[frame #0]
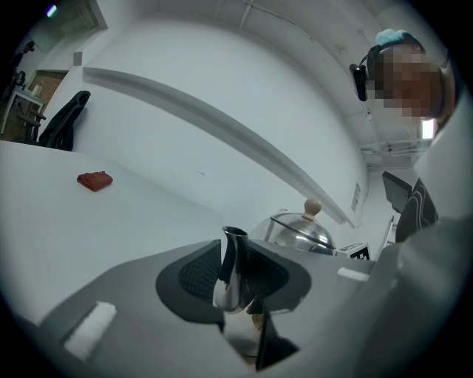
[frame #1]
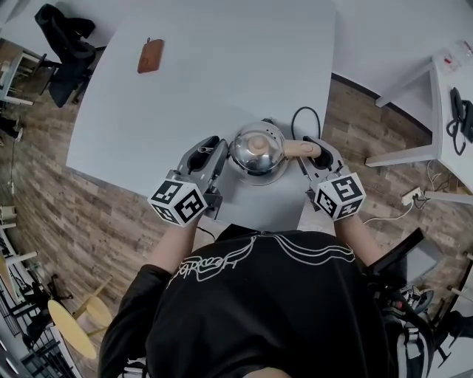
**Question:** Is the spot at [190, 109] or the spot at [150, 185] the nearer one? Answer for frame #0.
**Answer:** the spot at [150, 185]

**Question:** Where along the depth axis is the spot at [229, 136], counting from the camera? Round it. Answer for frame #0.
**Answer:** 94cm

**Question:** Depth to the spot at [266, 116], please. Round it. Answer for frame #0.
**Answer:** 87cm

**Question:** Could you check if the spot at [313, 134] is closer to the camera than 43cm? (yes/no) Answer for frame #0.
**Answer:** no

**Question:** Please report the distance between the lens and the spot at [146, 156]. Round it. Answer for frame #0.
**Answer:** 76cm

